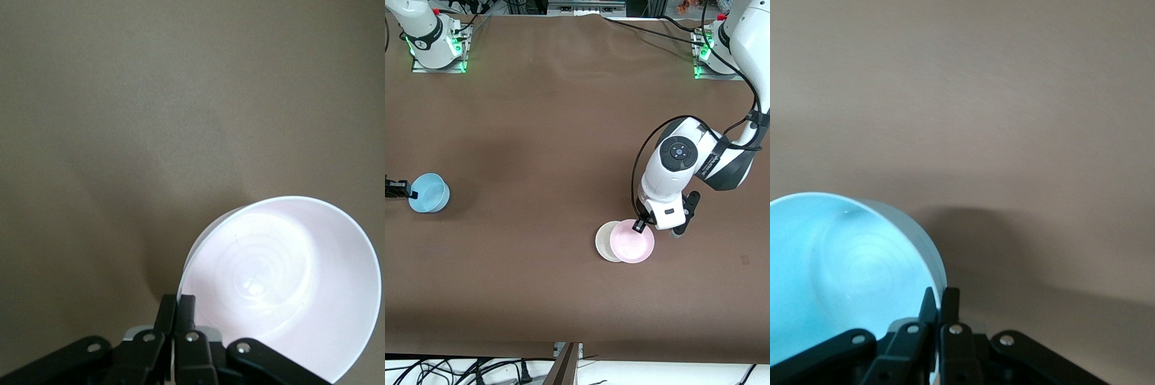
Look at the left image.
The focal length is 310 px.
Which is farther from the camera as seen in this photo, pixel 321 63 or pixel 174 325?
pixel 321 63

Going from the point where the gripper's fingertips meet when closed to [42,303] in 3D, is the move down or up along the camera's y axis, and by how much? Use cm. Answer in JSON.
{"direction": "down", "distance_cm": 2.8}

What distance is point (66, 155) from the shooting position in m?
0.252

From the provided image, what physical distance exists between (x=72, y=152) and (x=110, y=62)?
0.260 ft

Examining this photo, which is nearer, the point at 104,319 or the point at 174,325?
the point at 174,325

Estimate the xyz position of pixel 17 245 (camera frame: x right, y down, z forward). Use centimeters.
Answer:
(-14.1, 4.3, 25.2)

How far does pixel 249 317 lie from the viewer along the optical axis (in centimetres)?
20.6

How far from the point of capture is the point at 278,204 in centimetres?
18.0

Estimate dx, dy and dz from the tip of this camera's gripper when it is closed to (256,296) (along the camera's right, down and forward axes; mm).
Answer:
(51, 6, 43)

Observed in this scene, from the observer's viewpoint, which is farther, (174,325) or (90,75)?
(90,75)

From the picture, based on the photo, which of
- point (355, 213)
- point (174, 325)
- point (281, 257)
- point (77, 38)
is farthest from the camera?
point (355, 213)

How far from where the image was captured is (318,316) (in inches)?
7.55

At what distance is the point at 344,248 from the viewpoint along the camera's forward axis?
0.589 ft

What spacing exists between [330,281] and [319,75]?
17.6 centimetres

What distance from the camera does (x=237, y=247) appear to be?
20.4 cm

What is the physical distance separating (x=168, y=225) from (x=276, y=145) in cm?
11.5

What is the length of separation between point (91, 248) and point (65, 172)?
66 mm

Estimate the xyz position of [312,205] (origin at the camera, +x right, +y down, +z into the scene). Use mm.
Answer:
(65, 7, 167)

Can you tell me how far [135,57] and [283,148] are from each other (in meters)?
0.145

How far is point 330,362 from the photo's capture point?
0.171m

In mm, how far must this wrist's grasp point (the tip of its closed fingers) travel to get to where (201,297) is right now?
40

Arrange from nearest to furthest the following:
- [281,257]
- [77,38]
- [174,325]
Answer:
[174,325] < [281,257] < [77,38]

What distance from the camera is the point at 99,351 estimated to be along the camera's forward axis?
0.106 metres

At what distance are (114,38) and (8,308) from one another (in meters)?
0.236

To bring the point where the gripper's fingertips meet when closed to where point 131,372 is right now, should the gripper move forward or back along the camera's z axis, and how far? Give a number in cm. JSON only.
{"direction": "back", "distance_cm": 7.4}

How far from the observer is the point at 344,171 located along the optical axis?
0.275 metres

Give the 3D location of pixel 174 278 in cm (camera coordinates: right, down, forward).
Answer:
(-1.5, 7.4, 26.5)
